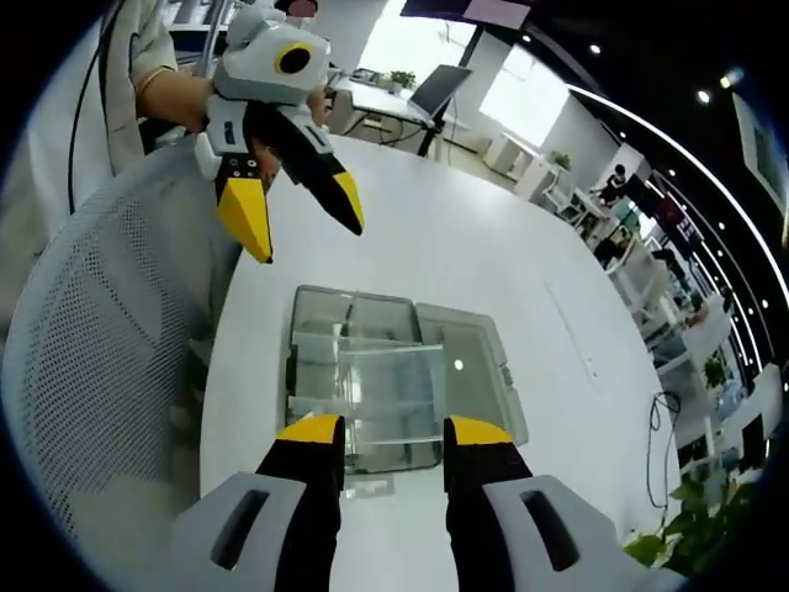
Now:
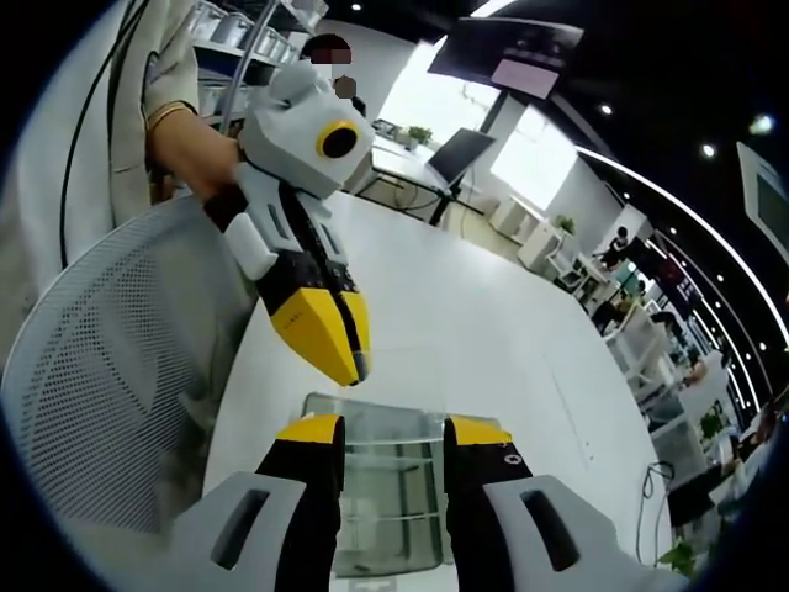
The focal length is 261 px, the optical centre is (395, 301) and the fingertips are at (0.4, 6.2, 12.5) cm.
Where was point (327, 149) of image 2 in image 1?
[284, 67]
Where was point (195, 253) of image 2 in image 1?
[187, 187]
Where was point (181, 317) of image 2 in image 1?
[180, 247]
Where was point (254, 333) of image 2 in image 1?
[248, 256]
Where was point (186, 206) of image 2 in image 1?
[177, 147]
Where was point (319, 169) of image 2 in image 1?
[279, 84]
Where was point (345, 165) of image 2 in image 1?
[303, 78]
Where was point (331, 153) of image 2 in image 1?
[287, 70]
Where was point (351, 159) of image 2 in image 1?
[308, 73]
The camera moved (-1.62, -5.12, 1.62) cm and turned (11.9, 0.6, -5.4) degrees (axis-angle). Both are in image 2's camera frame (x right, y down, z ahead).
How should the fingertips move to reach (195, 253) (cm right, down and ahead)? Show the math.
Match in image 1: (187, 187)
Lens distortion: too large to triangulate
Estimated depth ≈ 19.5 cm
Right of the camera ≈ -19.3 cm
Down from the camera ≈ -4.6 cm
From the fingertips = (right, down, depth) - fingertips = (-19.3, -4.6, 19.5) - (0.4, 6.2, 12.5) = (-19.7, -10.8, 7.0) cm
If I closed now, would that point be between the fingertips? no
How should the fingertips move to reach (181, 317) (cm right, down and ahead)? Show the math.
Match in image 1: (180, 247)
Lens distortion: too large to triangulate
Estimated depth ≈ 19.0 cm
Right of the camera ≈ -20.7 cm
Down from the camera ≈ 1.6 cm
From the fingertips = (right, down, depth) - fingertips = (-20.7, 1.6, 19.0) - (0.4, 6.2, 12.5) = (-21.1, -4.6, 6.5) cm
If I closed now, would that point be between the fingertips? no
